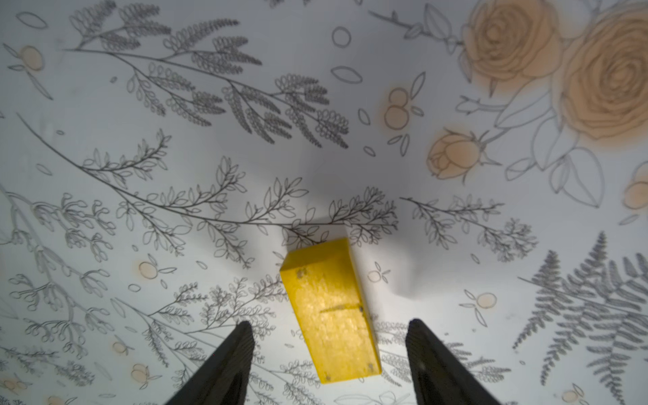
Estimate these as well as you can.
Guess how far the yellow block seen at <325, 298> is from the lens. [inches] That's 3.6in.
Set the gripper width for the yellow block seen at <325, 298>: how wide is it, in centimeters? I'd estimate 3.0cm.
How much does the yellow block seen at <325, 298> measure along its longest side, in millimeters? around 60mm
